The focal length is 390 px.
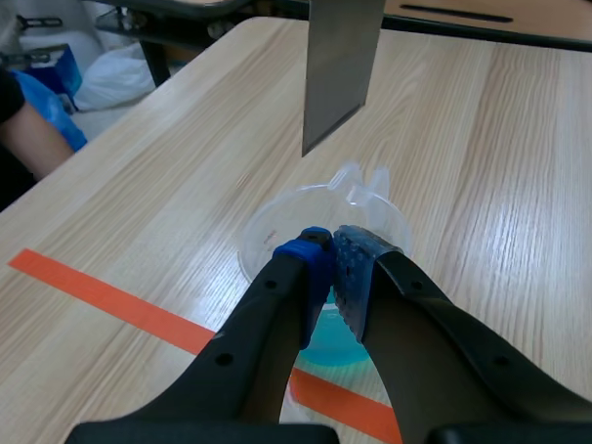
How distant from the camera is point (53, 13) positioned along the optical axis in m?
2.088

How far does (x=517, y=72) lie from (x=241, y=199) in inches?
15.34

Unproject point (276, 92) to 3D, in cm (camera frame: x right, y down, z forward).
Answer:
(-2.4, -16.6, 49.4)

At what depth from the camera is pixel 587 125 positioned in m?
0.402

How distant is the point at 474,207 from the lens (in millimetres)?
336

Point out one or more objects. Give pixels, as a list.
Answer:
- plate (341, 59)

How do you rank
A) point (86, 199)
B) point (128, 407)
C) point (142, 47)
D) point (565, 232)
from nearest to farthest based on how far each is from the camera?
point (128, 407), point (565, 232), point (86, 199), point (142, 47)

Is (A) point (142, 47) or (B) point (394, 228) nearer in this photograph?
(B) point (394, 228)

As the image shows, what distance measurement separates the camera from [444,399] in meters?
0.069

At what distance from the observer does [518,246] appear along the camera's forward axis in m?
0.305

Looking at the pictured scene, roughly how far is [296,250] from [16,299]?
317 millimetres

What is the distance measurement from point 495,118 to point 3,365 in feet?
1.656

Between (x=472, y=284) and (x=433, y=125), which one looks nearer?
(x=472, y=284)

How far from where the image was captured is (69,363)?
0.271 meters

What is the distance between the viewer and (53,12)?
2085mm

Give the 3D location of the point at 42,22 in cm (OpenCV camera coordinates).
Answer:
(-137.4, -107.9, 209.9)

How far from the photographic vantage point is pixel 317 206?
25.1 centimetres

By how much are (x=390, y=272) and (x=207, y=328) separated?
223 millimetres
